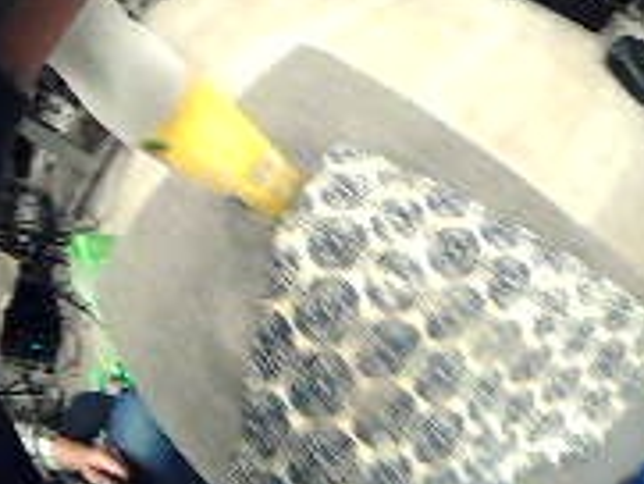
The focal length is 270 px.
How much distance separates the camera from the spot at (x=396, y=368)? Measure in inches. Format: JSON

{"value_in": 5.3}

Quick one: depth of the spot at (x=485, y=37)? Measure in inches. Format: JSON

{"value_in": 30.9}

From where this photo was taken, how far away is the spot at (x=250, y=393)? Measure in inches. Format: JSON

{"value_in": 5.5}

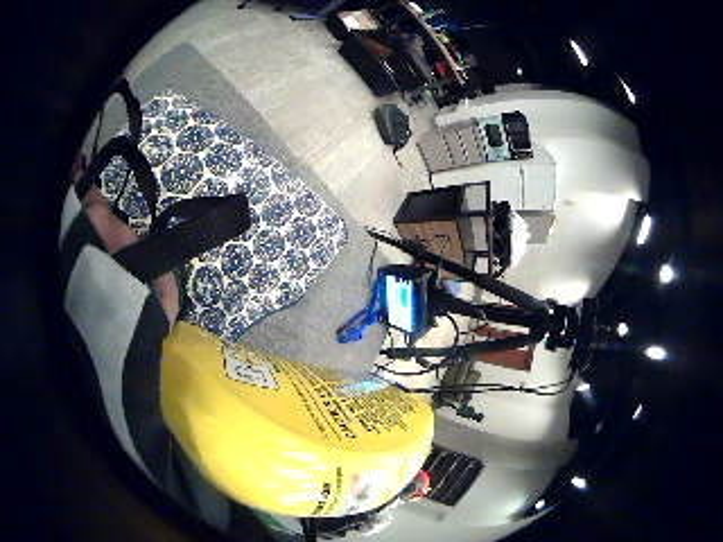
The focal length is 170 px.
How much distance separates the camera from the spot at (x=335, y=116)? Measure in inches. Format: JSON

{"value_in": 33.2}

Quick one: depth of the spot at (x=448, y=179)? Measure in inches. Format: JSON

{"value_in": 67.2}

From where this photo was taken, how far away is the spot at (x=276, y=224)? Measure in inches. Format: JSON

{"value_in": 7.0}

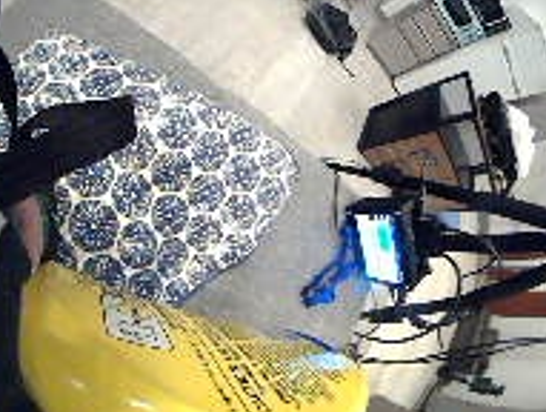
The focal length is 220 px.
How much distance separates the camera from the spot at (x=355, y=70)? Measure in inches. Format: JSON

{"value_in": 49.8}

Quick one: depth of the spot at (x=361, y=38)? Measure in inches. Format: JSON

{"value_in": 53.7}

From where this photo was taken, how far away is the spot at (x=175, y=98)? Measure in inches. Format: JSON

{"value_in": 6.8}

